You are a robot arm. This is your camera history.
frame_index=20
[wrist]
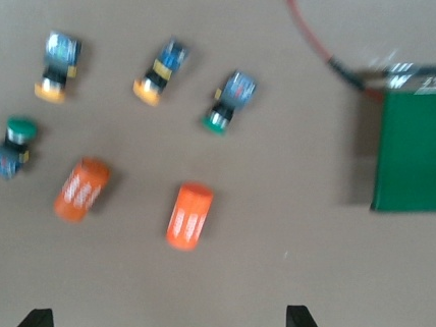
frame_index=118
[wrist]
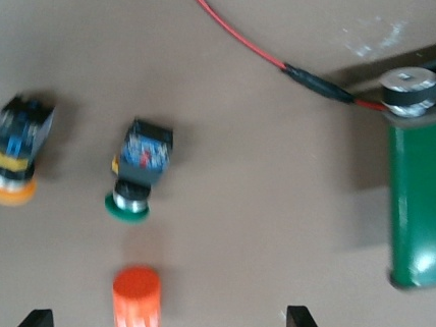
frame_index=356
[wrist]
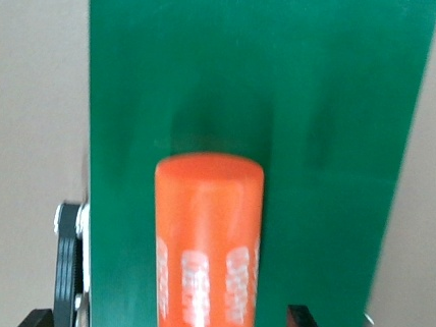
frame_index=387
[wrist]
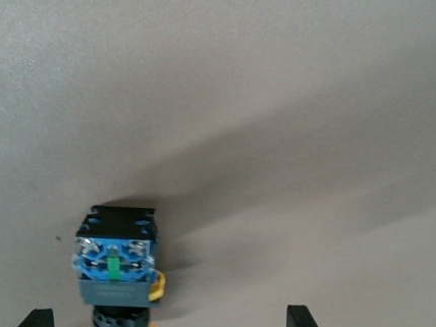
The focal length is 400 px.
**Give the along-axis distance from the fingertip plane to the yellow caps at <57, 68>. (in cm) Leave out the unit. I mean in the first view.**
33.7

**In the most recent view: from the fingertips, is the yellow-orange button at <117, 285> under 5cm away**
Yep.

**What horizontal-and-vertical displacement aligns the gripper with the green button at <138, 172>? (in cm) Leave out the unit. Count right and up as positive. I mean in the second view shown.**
-3.5, 4.6

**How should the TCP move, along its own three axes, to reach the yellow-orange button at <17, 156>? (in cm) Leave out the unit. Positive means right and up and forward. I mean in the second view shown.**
-12.0, 5.9, 12.5

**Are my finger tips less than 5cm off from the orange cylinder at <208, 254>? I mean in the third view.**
Yep.

